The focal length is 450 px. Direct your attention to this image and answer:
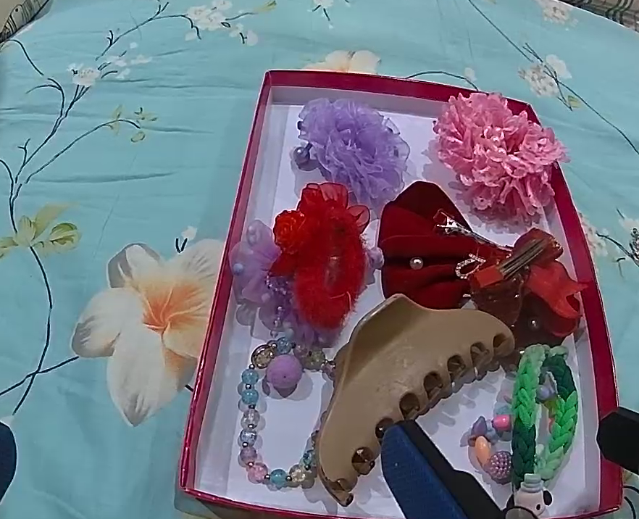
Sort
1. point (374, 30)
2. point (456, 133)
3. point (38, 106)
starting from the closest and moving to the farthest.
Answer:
point (456, 133), point (38, 106), point (374, 30)

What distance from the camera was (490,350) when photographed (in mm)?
201

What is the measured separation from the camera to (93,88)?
1.081 ft

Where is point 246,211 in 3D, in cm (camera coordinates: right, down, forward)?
(-4.1, -2.8, 25.4)

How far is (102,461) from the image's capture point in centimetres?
17.2

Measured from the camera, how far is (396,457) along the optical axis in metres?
0.102

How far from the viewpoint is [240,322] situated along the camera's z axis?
0.215 m

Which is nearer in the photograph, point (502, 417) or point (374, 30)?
point (502, 417)

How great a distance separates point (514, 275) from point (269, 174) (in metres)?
0.163

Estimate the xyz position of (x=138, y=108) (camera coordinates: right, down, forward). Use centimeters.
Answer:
(-13.7, -12.3, 32.0)

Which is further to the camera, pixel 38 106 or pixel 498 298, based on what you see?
pixel 38 106

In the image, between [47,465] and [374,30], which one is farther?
[374,30]

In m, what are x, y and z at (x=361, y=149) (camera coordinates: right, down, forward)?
(0.027, -0.066, 0.268)

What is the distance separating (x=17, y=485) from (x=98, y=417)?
0.057 metres

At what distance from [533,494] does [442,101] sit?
0.271 m

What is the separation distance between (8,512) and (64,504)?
0.033 m

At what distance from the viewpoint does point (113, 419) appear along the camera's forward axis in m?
0.184

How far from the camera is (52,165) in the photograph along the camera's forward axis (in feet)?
0.937

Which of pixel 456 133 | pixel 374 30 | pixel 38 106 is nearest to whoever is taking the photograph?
pixel 456 133

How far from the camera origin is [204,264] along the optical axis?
0.802ft

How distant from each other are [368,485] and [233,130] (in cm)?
24.5

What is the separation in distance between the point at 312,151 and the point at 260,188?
46 mm

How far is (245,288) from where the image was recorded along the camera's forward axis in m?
0.214
